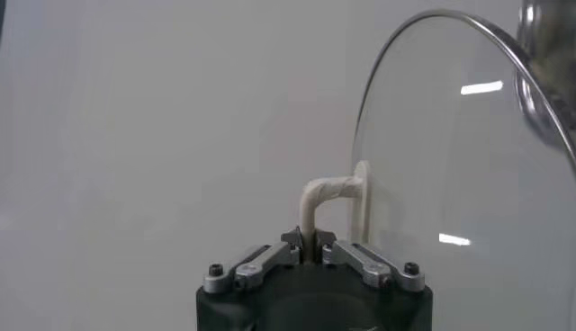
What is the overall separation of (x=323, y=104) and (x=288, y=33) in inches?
6.33

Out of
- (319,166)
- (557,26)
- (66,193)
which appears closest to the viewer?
(557,26)

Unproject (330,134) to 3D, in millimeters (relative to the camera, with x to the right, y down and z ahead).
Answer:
(78, -61, 564)

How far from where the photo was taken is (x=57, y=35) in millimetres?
683

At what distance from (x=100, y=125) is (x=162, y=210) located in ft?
0.784

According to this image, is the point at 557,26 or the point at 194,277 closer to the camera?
the point at 557,26

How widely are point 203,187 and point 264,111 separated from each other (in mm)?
196

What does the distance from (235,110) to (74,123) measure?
37.9 cm

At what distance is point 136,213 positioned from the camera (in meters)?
0.619

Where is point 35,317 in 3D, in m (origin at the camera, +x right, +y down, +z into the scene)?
(-0.563, 0.334, 0.650)

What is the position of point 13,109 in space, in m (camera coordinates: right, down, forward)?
(-0.652, -0.135, 0.690)

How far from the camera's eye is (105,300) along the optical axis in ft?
2.046

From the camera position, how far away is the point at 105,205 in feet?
2.076

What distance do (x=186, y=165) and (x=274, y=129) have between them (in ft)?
0.640

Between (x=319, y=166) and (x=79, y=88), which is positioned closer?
(x=319, y=166)

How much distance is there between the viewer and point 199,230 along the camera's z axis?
0.596 m

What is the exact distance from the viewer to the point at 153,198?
2.014 feet

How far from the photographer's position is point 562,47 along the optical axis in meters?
0.301

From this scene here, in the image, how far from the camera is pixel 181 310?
59.7cm

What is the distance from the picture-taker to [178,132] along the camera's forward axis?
61.3 cm

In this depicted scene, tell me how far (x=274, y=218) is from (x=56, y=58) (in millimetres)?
628

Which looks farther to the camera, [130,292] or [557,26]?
[130,292]

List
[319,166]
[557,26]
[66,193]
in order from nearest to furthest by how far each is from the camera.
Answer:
[557,26], [319,166], [66,193]
